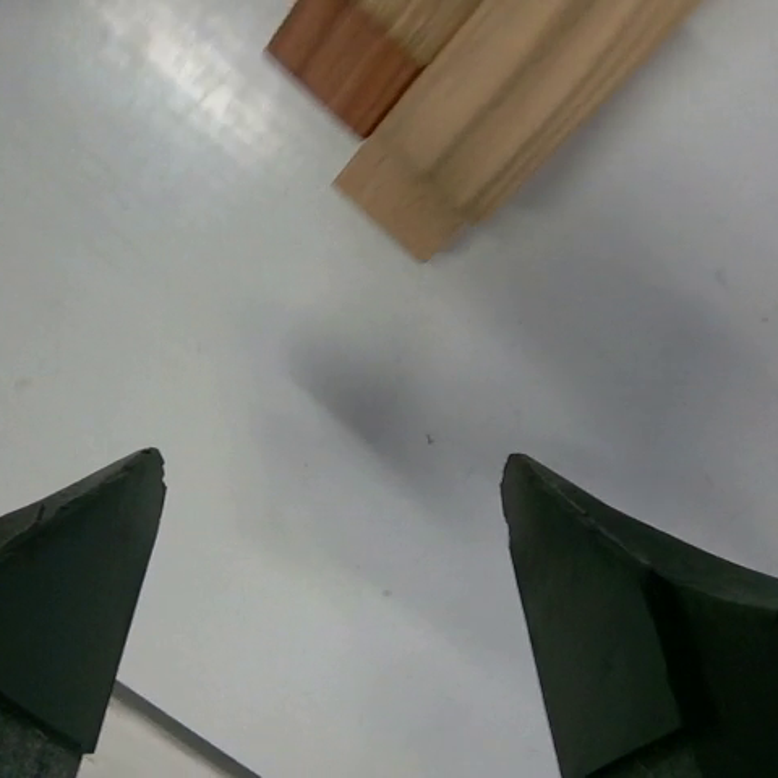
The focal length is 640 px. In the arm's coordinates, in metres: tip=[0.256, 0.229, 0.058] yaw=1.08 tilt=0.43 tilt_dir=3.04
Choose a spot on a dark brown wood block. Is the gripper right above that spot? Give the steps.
Dark brown wood block: pixel (331, 44)
Where the gripper would land: (365, 375)
Offset right in the picture ≈ -0.005 m
Offset up in the picture ≈ 0.088 m
Picture right, in the arm's axes = (cos(yaw), sin(yaw)) = (cos(1.08), sin(1.08)) = (0.471, 0.882)
Picture up, in the arm's axes = (-sin(yaw), cos(yaw)) = (-0.882, 0.471)
Move = offset right × picture right + offset up × picture up = -0.005 × (0.471, 0.882) + 0.088 × (-0.882, 0.471) = (-0.080, 0.037) m
Target = tip + move = (0.256, 0.229) + (-0.080, 0.037) = (0.176, 0.266) m
Distance to move = √((-0.080)² + 0.037²) = 0.088 m
Lined up (within 0.02 m)? 0.088 ≥ 0.02, so no
